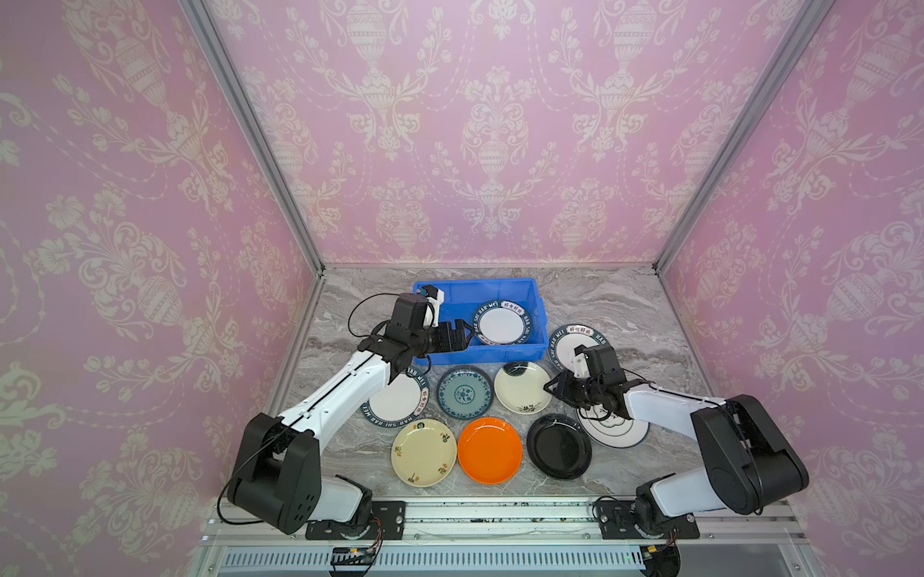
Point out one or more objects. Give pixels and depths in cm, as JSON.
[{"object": "black plate", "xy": [559, 445], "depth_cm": 104.9}, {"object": "teal patterned plate", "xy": [462, 393], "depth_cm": 94.0}, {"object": "cream floral plate", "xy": [422, 452], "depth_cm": 84.0}, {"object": "orange plate", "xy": [490, 450], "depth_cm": 83.0}]
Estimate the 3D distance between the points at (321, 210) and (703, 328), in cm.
120.9
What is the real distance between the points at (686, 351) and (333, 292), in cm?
109.1
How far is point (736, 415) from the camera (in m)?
0.50
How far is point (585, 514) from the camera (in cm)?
78.0
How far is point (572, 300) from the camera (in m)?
1.15
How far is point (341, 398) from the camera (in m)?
0.50
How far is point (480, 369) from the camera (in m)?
0.98
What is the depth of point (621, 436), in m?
0.86
